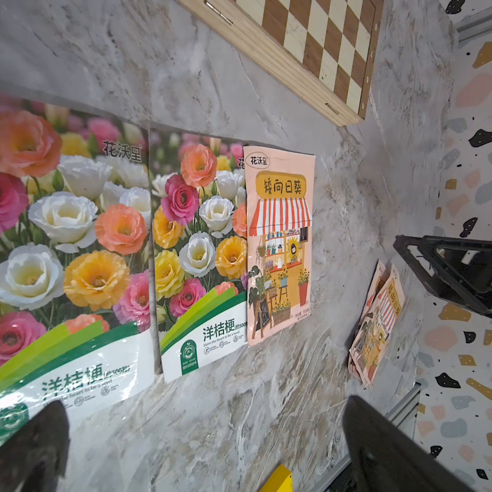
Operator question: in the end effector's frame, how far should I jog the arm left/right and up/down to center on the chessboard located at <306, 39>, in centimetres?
right by 8.3 cm / up by 13.5 cm
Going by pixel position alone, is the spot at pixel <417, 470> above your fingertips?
no
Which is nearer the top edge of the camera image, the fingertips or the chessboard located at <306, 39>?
the chessboard located at <306, 39>
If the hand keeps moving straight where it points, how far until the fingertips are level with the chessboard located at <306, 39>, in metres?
0.219 m
